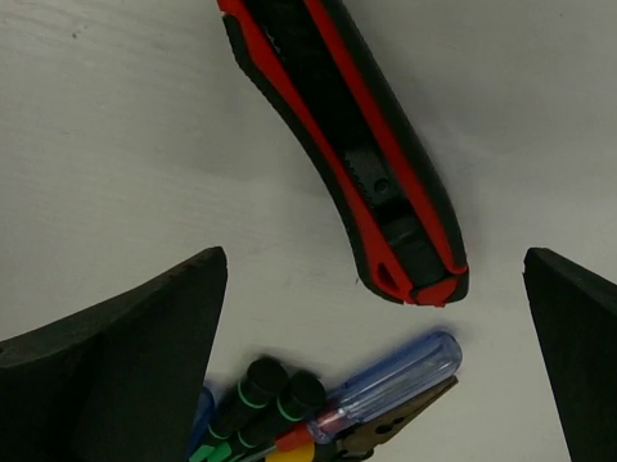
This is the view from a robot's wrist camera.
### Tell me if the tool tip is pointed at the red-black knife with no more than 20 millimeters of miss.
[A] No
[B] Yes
A

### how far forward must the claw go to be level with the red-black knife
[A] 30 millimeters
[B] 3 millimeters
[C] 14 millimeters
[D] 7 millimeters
A

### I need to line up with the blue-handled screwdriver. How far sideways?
Right by 8 millimeters.

